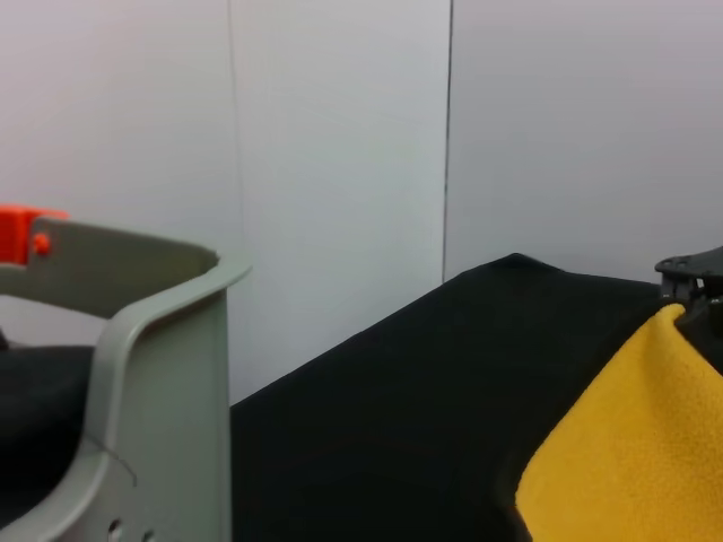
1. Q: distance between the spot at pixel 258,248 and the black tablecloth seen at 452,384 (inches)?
7.9 inches
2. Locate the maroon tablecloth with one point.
Not in frame
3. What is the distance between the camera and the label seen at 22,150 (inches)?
Can't see any label
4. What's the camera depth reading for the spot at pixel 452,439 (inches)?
19.6 inches
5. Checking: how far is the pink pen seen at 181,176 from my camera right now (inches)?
Not in this picture
